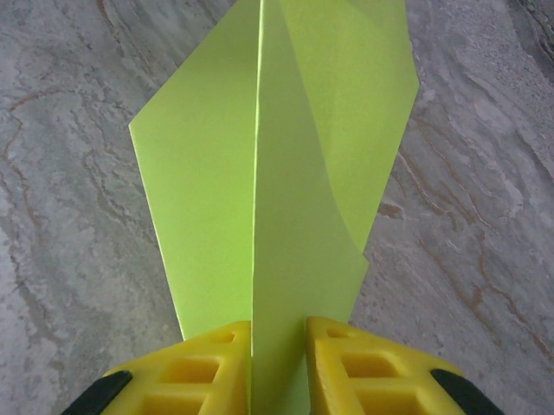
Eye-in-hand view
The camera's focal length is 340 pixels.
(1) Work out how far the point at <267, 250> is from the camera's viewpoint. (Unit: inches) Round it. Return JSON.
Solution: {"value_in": 3}
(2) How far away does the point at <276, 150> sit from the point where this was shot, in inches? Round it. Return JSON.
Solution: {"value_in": 3}
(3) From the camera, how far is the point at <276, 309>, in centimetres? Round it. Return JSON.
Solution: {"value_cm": 8}
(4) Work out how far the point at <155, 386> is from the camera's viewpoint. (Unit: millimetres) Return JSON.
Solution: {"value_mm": 61}
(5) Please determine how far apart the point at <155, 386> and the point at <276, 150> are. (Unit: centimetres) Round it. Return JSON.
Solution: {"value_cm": 5}
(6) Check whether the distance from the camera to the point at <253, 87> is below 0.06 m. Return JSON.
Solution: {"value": false}
